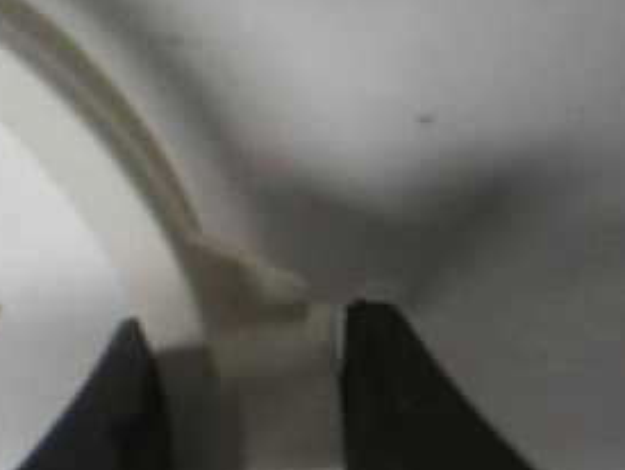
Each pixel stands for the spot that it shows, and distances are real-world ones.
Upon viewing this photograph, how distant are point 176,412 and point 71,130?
2.7 cm

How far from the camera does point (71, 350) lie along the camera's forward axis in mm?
139

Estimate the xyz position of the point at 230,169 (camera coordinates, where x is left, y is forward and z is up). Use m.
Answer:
(0.010, 0.130, 0.008)

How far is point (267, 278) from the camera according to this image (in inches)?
4.55

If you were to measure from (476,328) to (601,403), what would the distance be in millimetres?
18

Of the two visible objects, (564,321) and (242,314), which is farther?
(564,321)

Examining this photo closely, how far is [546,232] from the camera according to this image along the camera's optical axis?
0.133 meters

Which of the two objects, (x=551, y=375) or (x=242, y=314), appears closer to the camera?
(x=242, y=314)

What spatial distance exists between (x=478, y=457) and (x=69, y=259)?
0.211 feet

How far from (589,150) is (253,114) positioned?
0.127 ft

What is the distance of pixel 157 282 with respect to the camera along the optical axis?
10.6 cm

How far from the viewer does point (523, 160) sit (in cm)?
13.0

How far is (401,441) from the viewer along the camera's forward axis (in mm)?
89

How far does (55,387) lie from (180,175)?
0.032m

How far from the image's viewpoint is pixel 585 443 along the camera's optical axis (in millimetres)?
143

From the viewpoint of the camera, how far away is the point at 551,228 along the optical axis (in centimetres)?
13.3

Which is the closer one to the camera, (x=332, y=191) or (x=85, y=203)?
(x=85, y=203)

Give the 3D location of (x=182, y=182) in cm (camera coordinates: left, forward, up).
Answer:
(1.5, 13.0, 0.6)

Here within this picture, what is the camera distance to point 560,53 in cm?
12.6

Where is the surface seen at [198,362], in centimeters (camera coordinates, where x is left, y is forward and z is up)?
(1.0, 10.4, -1.2)

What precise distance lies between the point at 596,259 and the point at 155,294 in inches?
2.20
